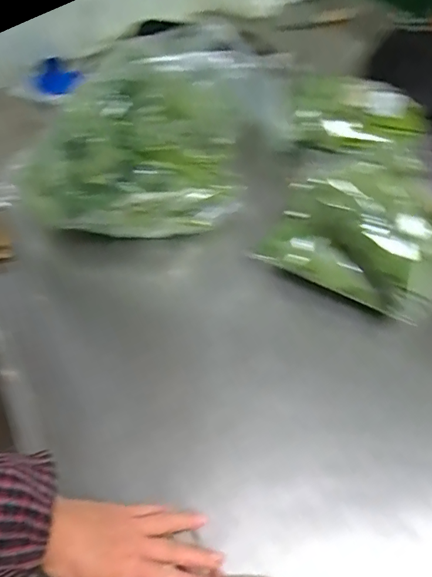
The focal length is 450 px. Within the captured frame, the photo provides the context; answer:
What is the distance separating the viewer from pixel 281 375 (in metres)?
0.686

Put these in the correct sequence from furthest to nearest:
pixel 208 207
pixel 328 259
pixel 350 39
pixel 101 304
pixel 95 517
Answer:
pixel 350 39 > pixel 101 304 > pixel 208 207 > pixel 328 259 > pixel 95 517

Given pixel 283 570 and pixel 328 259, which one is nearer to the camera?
pixel 283 570

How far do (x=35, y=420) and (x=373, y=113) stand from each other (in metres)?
0.818

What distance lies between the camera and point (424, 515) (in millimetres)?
518

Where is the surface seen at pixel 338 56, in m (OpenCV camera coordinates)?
(0.342, -0.648, 1.269)

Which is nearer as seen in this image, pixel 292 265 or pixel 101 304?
pixel 292 265

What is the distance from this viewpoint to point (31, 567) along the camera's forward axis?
36.0cm

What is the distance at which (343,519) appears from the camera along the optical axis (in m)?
0.519

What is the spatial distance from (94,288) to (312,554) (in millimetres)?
519

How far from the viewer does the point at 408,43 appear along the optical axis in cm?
102.6

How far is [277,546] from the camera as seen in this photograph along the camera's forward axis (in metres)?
0.501

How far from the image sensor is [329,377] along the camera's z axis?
0.659 meters

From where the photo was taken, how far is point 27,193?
0.704m

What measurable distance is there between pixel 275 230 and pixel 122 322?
1.127 ft

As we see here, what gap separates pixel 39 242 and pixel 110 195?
169 mm

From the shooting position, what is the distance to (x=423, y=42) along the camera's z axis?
40.48 inches

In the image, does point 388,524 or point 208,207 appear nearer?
point 388,524

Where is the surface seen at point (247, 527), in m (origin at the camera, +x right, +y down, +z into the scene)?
(0.036, 0.271, 0.514)

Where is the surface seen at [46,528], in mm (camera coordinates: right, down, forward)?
(-134, 190, 359)

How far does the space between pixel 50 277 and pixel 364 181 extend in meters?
0.518

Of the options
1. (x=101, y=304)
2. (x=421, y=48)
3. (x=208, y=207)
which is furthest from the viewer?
(x=421, y=48)

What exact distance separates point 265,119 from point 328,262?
25.8 centimetres
